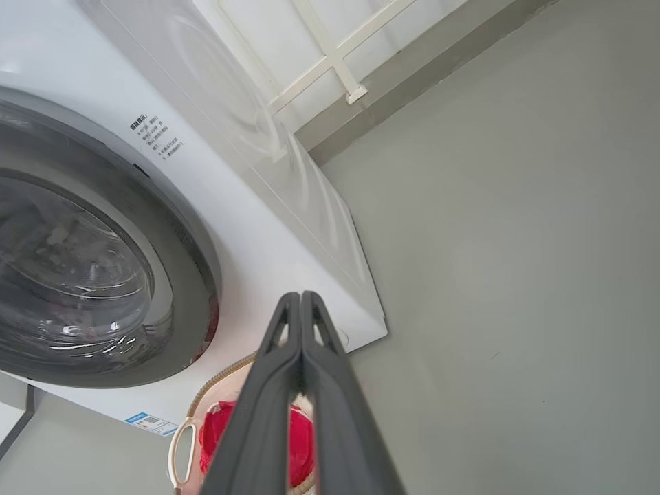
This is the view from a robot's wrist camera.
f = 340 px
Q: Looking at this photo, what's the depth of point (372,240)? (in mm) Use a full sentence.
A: Point (372,240) appears at a camera distance of 830 millimetres.
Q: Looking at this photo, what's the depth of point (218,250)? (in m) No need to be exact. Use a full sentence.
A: Measured from the camera, point (218,250) is 0.44 metres away.
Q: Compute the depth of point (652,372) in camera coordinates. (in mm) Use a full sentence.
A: Relative to the camera, point (652,372) sits at a depth of 400 millimetres.
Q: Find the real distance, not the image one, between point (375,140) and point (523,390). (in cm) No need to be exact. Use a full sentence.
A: In the real scene, point (375,140) and point (523,390) are separated by 87 centimetres, point to point.
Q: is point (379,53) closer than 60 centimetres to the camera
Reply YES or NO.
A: NO.
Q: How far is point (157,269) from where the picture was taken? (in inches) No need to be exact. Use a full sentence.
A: Along the camera's viewing axis, point (157,269) is 16 inches out.
